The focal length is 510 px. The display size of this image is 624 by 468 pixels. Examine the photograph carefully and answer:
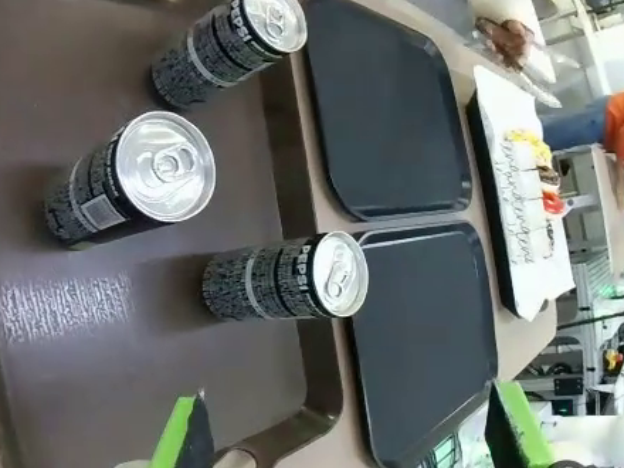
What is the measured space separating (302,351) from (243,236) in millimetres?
113

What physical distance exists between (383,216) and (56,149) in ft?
1.176

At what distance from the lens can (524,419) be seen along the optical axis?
0.105m

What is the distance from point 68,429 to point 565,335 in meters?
2.658

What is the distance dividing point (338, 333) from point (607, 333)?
2.401 metres

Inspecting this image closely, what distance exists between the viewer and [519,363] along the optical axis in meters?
0.817

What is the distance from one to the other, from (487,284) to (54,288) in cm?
61.5

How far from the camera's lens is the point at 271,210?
433 millimetres

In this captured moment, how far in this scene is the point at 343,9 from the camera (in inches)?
22.41

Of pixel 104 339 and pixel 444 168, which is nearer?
pixel 104 339

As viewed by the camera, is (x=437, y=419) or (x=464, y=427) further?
(x=464, y=427)

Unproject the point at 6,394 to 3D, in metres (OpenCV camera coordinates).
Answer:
(-0.177, 0.093, 0.251)

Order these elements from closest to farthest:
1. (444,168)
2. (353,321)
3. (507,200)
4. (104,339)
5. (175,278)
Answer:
(104,339)
(175,278)
(353,321)
(444,168)
(507,200)

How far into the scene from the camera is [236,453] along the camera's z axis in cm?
36.3

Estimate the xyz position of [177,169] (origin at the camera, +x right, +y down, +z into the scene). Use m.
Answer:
(-0.061, -0.030, 0.229)

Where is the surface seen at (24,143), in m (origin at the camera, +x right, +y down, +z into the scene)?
(-0.178, -0.056, 0.282)

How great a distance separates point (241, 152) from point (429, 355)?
0.341 metres

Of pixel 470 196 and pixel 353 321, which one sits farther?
pixel 470 196

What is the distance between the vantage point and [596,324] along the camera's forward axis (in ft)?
7.634

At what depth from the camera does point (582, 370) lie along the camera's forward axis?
235.7cm

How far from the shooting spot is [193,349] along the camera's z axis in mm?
354

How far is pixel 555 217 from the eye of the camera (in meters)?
0.942

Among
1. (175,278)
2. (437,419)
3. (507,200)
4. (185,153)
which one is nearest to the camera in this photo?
(185,153)
